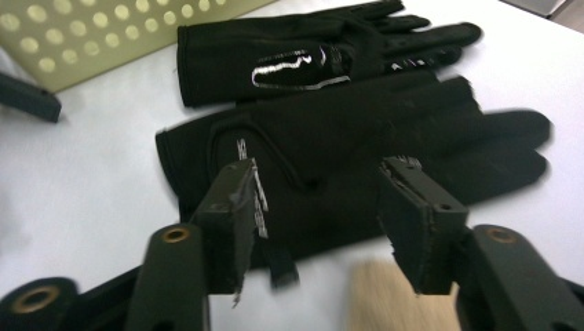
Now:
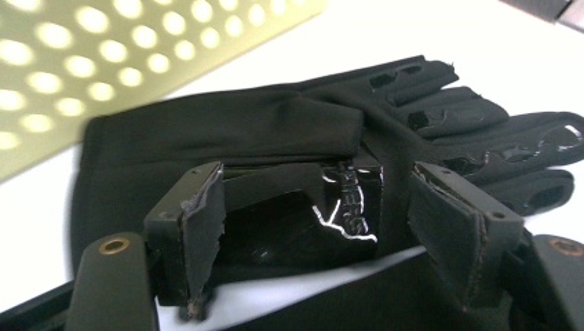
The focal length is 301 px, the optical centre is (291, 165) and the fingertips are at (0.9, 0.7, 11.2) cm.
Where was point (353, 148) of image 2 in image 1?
[338, 33]
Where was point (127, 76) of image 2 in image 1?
[202, 3]
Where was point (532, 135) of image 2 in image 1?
[442, 31]
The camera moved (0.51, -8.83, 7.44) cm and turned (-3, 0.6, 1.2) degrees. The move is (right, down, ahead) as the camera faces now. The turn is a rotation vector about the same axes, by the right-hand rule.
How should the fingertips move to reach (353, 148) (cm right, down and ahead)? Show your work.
Match in image 1: (338, 33)
Lens distortion: small
Without the rotation = (338, 33) rotated by (3, -0.6, -1.2) degrees = (333, 13)
Parallax in y = 13 − 148 = -135 px
Pixels from centre = 13 − 165 = -152 px
Depth = (focal length × move down − pixels from centre × move ahead) / parallax = (301 × (-8.83) − (-152) × 7.44) / (-135) = (-2657.83 − (-1130.88)) / (-135) = -1526.95 / (-135) = 11.3 cm
Right of the camera = (x − centre x) × depth / focal length = (353 − 291) × 11.3 / 301 = 2.3 cm
Down from the camera = (y − centre y) × depth / focal length = (148 − 165) × 11.3 / 301 = -0.6 cm
Offset = (right, down, depth) − fingertips = (2.3, -0.6, 11.3) − (0.9, 0.7, 11.2) = (1.4, -1.3, 0.1) cm
Between the fingers? maybe
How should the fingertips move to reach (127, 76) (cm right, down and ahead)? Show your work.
Match in image 1: (202, 3)
Lens distortion: small
Without the rotation = (202, 3) rotated by (3, -0.6, -1.2) degrees = (192, -16)
Parallax in y = -16 − 76 = -92 px
Pixels from centre = -16 − 165 = -181 px
Depth = (focal length × move down − pixels from centre × move ahead) / parallax = (301 × (-8.83) − (-181) × 7.44) / (-92) = (-2657.83 − (-1346.64)) / (-92) = -1311.19 / (-92) = 14.3 cm
Right of the camera = (x − centre x) × depth / focal length = (127 − 291) × 14.3 / 301 = -7.8 cm
Down from the camera = (y − centre y) × depth / focal length = (76 − 165) × 14.3 / 301 = -4.2 cm
Offset = (right, down, depth) − fingertips = (-7.8, -4.2, 14.3) − (0.9, 0.7, 11.2) = (-8.7, -4.9, 3.1) cm
Between the fingers? no
